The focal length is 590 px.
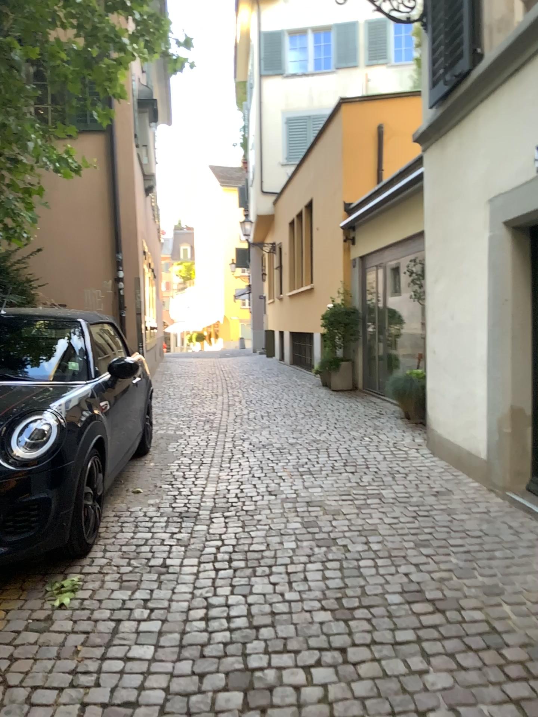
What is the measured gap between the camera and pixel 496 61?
12.6 feet

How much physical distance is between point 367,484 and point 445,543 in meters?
1.24

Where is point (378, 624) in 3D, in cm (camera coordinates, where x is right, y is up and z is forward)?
(47, -116, 252)

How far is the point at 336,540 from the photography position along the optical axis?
11.5 ft

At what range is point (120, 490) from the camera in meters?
4.55

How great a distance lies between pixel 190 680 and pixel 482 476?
289 centimetres

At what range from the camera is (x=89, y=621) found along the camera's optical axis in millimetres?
2633

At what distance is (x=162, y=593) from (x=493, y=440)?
250cm

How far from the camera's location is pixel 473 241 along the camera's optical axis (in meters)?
4.43

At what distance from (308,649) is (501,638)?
772 millimetres

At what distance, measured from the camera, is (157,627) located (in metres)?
2.59

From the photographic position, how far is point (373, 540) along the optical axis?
348cm

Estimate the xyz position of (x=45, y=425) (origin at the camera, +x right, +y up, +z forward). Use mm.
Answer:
(-1141, -384, 3039)

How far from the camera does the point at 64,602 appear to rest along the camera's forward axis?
2.80m

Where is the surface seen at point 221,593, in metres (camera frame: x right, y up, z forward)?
(-0.23, -1.19, 2.90)

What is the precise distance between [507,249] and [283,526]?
237 centimetres

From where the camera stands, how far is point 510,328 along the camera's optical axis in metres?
4.02

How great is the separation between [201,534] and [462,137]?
11.6 ft
